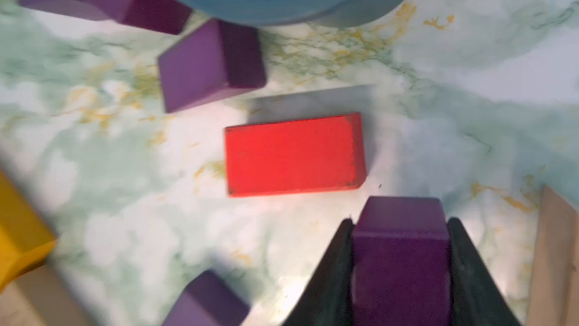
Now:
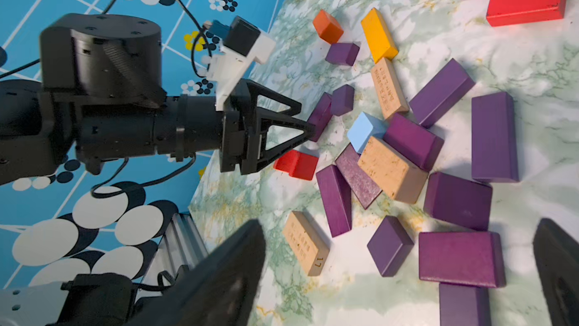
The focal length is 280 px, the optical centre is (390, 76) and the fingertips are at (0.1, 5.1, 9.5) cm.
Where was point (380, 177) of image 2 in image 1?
out of view
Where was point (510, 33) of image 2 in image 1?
[286, 202]
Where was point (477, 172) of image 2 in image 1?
out of view
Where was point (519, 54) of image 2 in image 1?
[311, 245]
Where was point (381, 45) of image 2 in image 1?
out of view
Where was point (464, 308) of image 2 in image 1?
out of view
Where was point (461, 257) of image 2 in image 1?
out of view
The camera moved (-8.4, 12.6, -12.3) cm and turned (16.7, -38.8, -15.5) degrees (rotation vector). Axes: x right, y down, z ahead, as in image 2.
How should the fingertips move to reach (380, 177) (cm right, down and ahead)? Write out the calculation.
Match in image 1: out of view, so can't triangulate
Estimated depth ≈ 23.5 cm
Right of the camera ≈ -0.8 cm
Down from the camera ≈ 7.9 cm
From the fingertips = (right, down, depth) − fingertips = (-0.8, 7.9, 23.5) − (0.1, 5.1, 9.5) = (-0.9, 2.8, 14.0) cm
Would closing now pinch that exact spot? no
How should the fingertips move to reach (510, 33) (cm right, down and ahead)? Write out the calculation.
Match in image 1: (286, 202)
Lens distortion: small
With the camera's turn undone = (286, 202) rotated by (-16.7, 38.8, 15.5) degrees = (434, 296)
Shift in y = 296 − 33 = 263 px
Pixels from centre = 296 − 76 = 220 px
Depth = (focal length × move down − pixels from centre × move ahead) / shift = (280 × 12.6 − 220 × (-12.3)) / 263 = (3528 − (-2706)) / 263 = 6234 / 263 = 23.7 cm
Right of the camera ≈ 10.1 cm
Down from the camera ≈ -3.3 cm
From the fingertips = (right, down, depth) − fingertips = (10.1, -3.3, 23.7) − (0.1, 5.1, 9.5) = (10.0, -8.4, 14.2) cm
Would closing now pinch that exact spot? no
